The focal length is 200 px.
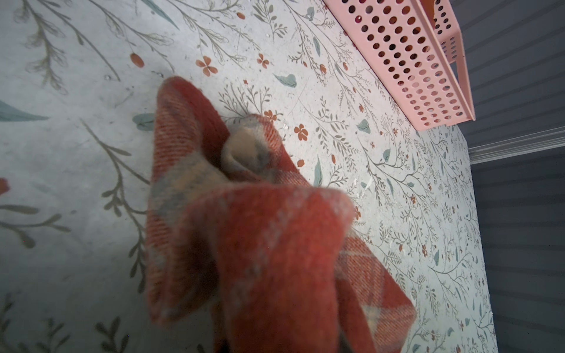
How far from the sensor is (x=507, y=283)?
498 mm

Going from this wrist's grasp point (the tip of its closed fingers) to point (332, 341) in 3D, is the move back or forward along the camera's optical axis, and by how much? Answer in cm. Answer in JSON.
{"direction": "back", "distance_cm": 4.4}

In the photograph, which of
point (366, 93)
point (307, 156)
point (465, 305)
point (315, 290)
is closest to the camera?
point (315, 290)

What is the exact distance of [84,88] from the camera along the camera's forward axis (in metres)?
0.098

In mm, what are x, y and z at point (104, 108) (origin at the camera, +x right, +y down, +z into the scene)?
(-92, -33, 102)

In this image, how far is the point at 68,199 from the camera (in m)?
0.088

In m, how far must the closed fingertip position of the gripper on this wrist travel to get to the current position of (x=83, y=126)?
0.121

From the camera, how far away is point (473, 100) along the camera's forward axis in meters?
0.541

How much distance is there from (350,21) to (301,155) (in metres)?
0.208

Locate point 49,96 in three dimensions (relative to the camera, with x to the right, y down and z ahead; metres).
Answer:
(-0.107, -0.035, 0.091)

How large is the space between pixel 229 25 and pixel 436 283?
42.1cm

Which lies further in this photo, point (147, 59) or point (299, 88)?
point (299, 88)

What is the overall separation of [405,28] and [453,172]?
0.399 meters

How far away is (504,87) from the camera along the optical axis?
0.493 metres

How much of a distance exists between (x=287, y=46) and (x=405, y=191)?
257 mm

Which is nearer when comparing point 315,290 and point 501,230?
point 315,290

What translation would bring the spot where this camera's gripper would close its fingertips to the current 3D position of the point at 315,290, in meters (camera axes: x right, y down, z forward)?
(0.009, -0.023, -0.045)

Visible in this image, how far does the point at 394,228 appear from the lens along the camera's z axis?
26.2cm

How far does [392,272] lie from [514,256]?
551mm

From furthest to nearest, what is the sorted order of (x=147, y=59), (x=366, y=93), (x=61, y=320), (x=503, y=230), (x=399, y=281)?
(x=503, y=230) > (x=366, y=93) > (x=399, y=281) > (x=147, y=59) > (x=61, y=320)

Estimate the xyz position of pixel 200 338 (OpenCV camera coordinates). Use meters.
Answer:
(-0.045, 0.083, 0.109)

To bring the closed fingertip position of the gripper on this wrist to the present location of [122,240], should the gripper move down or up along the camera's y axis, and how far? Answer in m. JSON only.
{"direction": "up", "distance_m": 0.021}

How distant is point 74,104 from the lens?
0.313ft

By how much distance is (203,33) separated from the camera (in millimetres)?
145

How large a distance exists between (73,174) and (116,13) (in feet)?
0.293

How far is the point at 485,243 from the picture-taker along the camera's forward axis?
56.1cm
